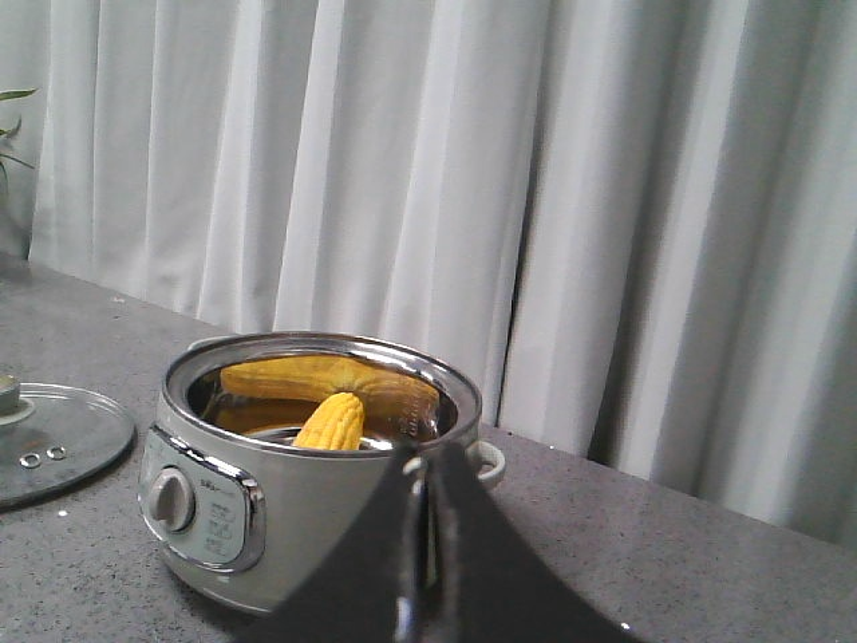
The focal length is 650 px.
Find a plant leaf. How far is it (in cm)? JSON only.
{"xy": [15, 94], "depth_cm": 116.4}
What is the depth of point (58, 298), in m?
1.012
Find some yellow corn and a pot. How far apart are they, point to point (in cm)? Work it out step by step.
Yellow corn: pixel (331, 421), depth ≈ 50.1 cm
Pot: pixel (308, 501), depth ≈ 38.5 cm
Gap across the image ≈ 2.7 cm
Depth gap = 50.1 - 38.5 = 11.6 cm
Total distance = √(gap across the image² + depth gap²) = √(2.7² + 11.6²) = 11.9 cm
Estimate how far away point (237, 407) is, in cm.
53.5
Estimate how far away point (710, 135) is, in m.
0.641
